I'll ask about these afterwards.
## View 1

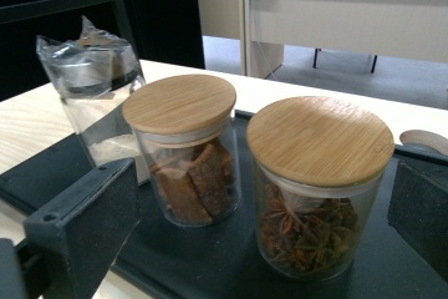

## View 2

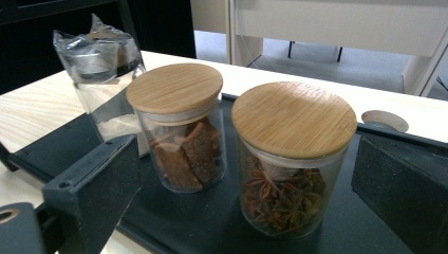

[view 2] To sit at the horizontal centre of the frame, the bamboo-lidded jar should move left.
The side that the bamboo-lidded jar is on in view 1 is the right.
